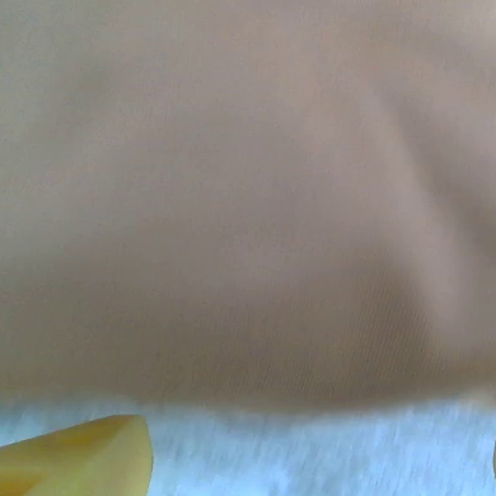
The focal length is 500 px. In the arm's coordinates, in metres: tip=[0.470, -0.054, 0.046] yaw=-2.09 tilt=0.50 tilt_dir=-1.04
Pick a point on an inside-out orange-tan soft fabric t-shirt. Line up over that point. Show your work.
Inside-out orange-tan soft fabric t-shirt: at (271, 179)
Going straight down, the gripper lands at: (295, 406)
Gap right in the image ≈ -0.006 m
Gap up in the image ≈ 0.052 m
Image right, in the arm's axes = (cos(yaw), sin(yaw)) = (cos(-2.09), sin(-2.09)) = (-0.496, -0.868)
Image up, in the arm's axes = (-sin(yaw), cos(yaw)) = (0.868, -0.496)
Move = gap right × image right + gap up × image up = -0.006 × (-0.496, -0.868) + 0.052 × (0.868, -0.496) = (0.048, -0.021) m
Goal = tip + move = (0.470, -0.054) + (0.048, -0.021) = (0.518, -0.075) m
Length of the move = √(0.048² + (-0.021)²) = 0.052 m
Lined up to begin with (within 0.02 m)? 0.052 ≥ 0.02, so no
